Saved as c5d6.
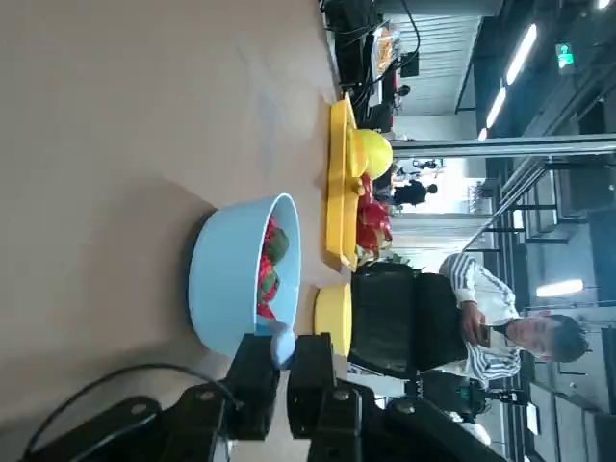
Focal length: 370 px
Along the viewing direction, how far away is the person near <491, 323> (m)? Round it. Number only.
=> 1.5
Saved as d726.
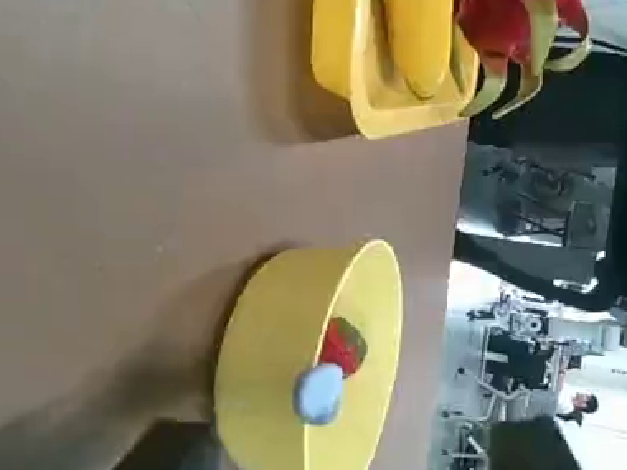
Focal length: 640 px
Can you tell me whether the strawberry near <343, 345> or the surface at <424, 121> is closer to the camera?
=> strawberry near <343, 345>
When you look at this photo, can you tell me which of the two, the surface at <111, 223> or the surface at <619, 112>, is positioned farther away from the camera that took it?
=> surface at <619, 112>
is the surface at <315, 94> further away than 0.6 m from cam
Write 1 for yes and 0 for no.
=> 0
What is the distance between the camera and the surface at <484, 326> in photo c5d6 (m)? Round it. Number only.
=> 1.4
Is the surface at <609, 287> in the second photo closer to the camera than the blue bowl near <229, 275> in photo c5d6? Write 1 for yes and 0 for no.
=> 0
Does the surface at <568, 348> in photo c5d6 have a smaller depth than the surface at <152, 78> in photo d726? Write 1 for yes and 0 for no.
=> 0
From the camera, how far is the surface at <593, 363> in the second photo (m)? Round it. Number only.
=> 6.4
